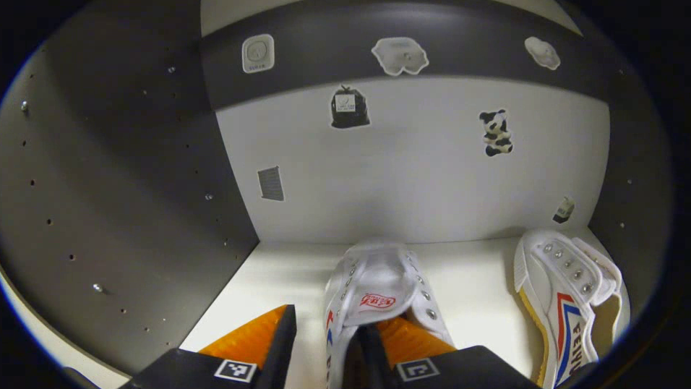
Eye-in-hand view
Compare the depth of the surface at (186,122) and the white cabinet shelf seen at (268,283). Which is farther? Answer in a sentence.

The white cabinet shelf seen at (268,283) is more distant.

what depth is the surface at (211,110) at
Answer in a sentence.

It's about 20 cm away.

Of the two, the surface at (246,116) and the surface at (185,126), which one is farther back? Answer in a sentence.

It's the surface at (246,116).

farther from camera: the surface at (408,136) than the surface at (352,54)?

yes

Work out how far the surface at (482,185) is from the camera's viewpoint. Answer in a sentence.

Its depth is about 21 cm.

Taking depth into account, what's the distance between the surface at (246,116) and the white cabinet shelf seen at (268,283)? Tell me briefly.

~21 cm

